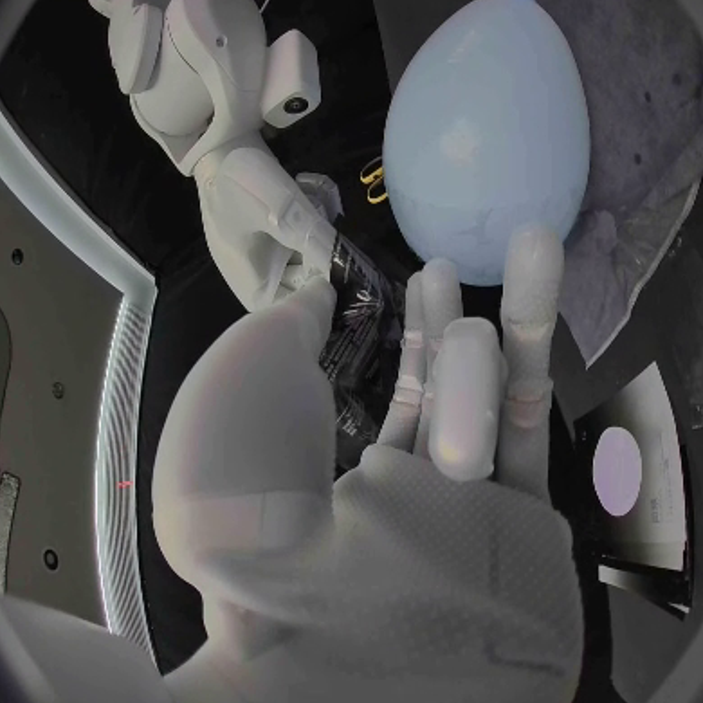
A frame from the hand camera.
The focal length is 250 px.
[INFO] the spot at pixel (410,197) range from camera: 0.16 m
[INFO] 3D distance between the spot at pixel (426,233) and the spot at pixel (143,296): 1.54 m
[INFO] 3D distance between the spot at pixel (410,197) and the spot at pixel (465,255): 0.05 m
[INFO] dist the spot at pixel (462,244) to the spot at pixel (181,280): 1.38 m
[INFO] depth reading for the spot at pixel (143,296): 1.07 m
